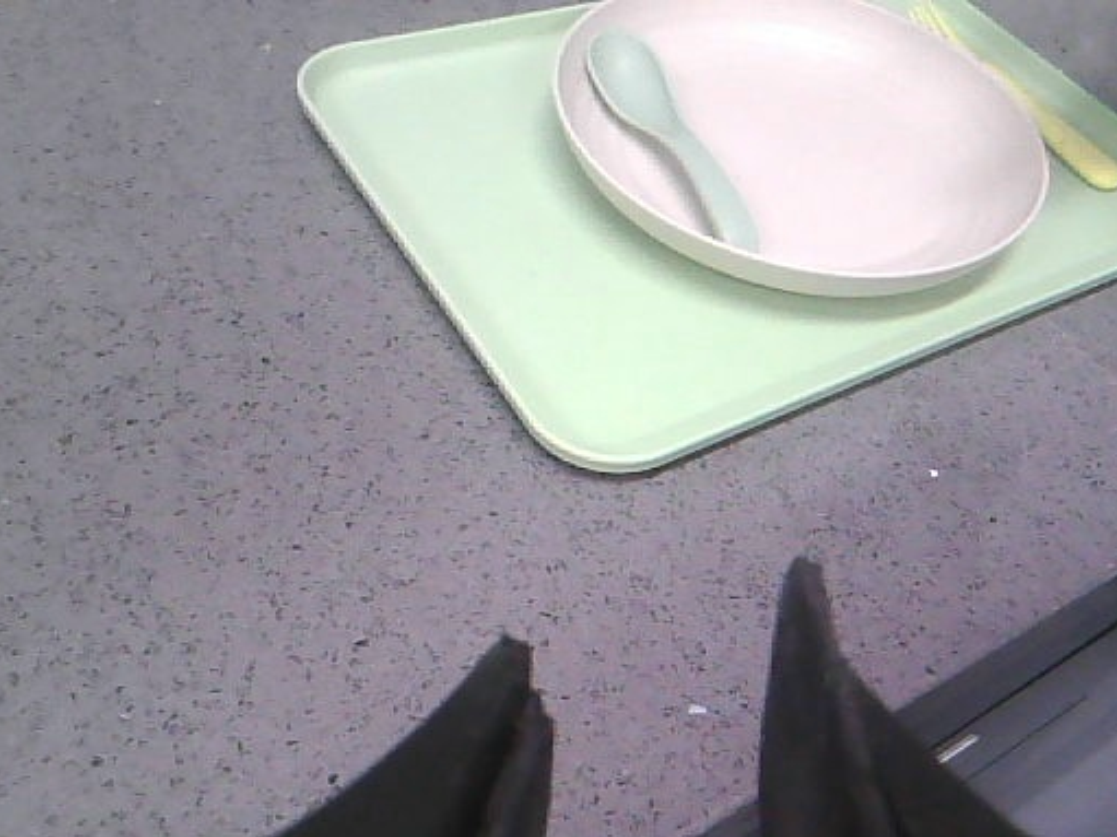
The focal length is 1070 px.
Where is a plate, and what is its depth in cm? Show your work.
Pixel: (884, 162)
Edge pixels: (571, 148), (1043, 148)
Span in the image = 1043 - 571 = 472 px
Actual span ≈ 21.8 cm
Depth = focal length × actual span / span in the image = 1070 × 21.8 / 472 = 49.4 cm
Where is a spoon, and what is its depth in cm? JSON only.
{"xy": [626, 75], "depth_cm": 49.2}
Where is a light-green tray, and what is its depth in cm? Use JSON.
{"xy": [630, 355], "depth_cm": 40.6}
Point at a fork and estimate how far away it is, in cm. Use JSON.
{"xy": [1098, 169], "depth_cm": 53.7}
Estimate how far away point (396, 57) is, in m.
0.497
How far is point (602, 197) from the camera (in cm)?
46.3
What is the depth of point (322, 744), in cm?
29.7
